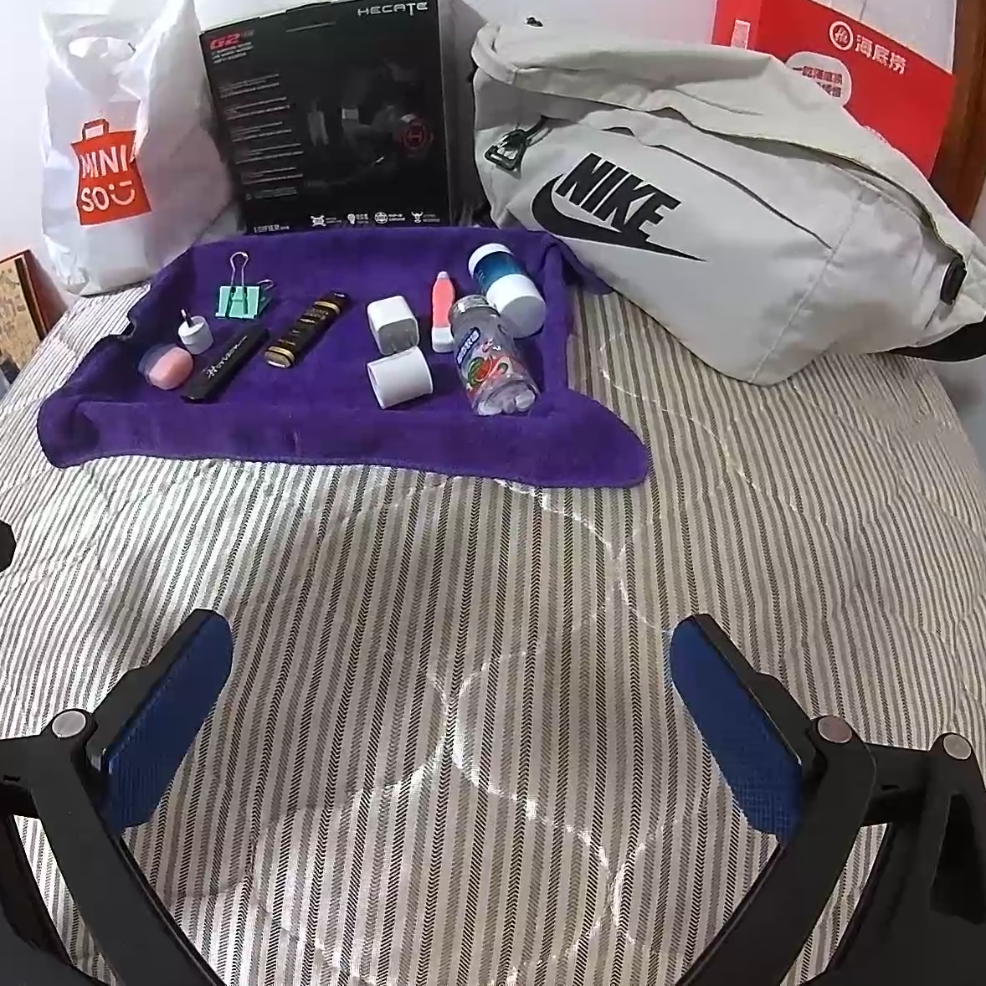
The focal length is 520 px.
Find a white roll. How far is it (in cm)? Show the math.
Pixel: (402, 376)
Endpoints: (372, 387), (429, 367)
Apparent size = sqrt((429 - 372)^2 + (387 - 367)^2) = 60 px
Physical size ≈ 3.4 cm
Depth = focal length * physical size / apparent size = 520 * 3.4 / 60 = 29.5 cm
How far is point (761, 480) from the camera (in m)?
0.265
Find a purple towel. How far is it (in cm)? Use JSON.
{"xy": [314, 413], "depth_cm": 26.2}
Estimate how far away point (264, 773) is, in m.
0.186
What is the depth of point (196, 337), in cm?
34.1
